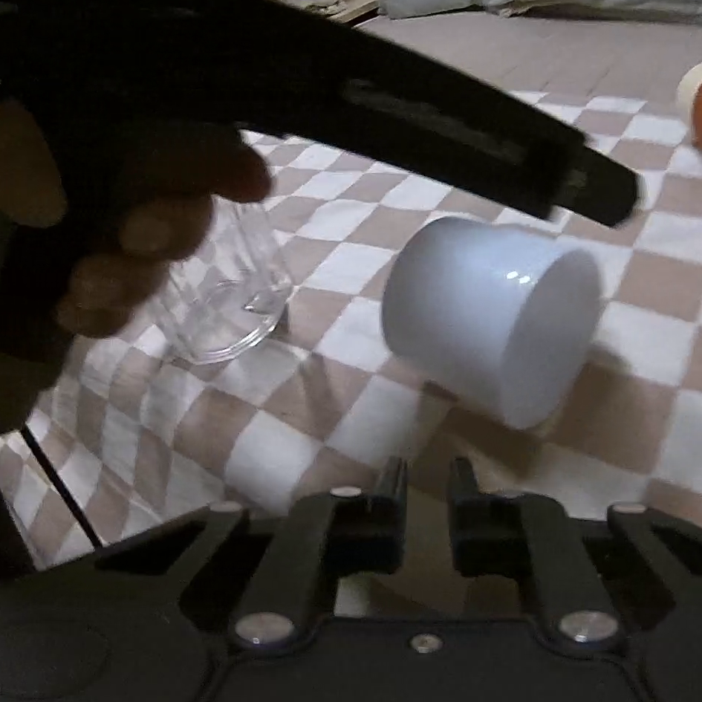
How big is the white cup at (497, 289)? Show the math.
True size ≈ 5.7 cm
Opposite edges: (458, 395), (520, 228)
Size in the image = √((520 - 458)² + (395 - 228)²) = 178 px
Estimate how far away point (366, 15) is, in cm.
102.0
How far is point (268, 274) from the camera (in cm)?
26.9
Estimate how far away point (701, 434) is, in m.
0.18
